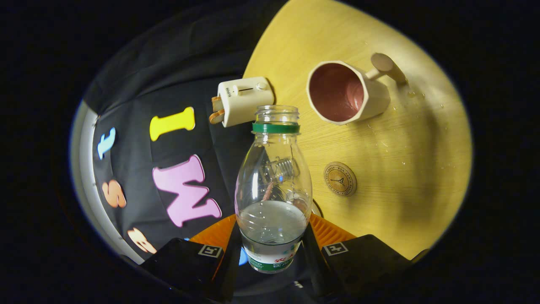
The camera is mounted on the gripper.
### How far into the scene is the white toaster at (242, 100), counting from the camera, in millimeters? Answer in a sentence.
The white toaster at (242, 100) has a depth from the camera of 359 mm.

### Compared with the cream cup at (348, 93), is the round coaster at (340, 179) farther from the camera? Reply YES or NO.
YES.

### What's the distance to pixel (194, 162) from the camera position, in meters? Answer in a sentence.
Pixel (194, 162) appears at a camera distance of 0.590 m.

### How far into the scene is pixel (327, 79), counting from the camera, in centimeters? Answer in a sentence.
Pixel (327, 79) lies at roughly 14.7 cm from the camera.

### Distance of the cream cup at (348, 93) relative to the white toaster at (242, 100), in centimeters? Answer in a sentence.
Between the white toaster at (242, 100) and the cream cup at (348, 93), the distance is 28.4 cm.

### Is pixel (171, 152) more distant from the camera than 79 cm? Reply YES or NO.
NO.

